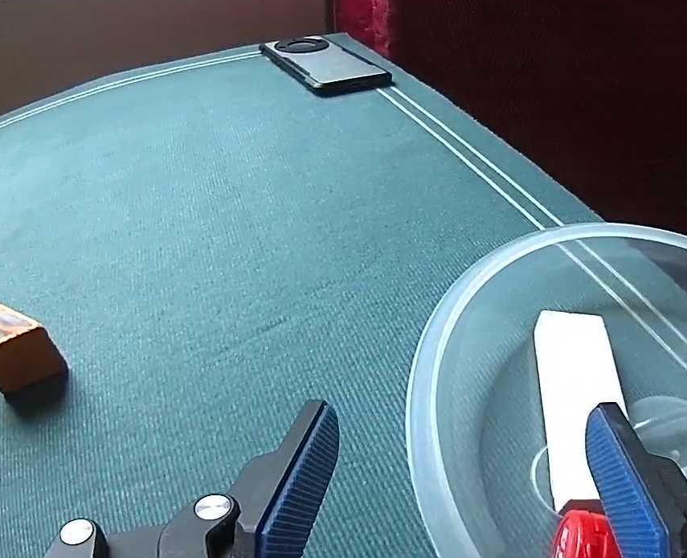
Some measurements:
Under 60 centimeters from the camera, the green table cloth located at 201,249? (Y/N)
Y
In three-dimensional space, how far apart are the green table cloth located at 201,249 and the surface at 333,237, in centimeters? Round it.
about 7 centimeters
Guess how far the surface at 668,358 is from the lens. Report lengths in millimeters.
about 199 millimeters
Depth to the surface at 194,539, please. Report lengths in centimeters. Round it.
about 7 centimeters
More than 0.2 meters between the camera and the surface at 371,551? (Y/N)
N
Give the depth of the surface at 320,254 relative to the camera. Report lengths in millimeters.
about 256 millimeters
